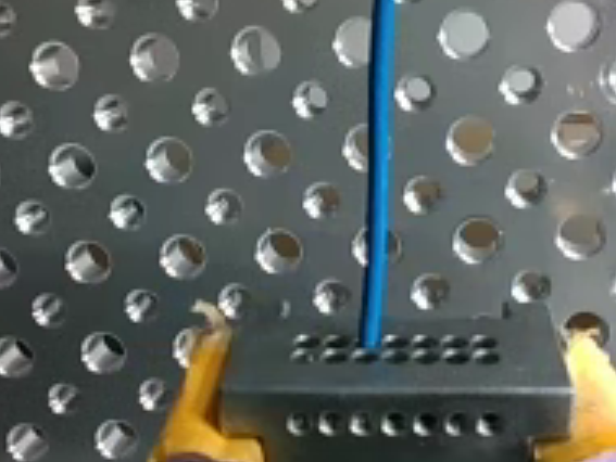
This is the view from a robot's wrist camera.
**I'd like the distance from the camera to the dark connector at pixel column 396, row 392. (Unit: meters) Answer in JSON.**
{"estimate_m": 0.119}

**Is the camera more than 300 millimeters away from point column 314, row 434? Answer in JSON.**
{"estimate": false}

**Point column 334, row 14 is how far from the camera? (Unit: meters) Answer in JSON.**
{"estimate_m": 0.185}

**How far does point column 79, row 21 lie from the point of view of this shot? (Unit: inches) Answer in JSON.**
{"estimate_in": 7.6}

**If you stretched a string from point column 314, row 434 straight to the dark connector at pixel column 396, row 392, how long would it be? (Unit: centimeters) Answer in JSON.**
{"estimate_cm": 1.2}

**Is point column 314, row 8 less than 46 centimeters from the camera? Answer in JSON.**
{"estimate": true}

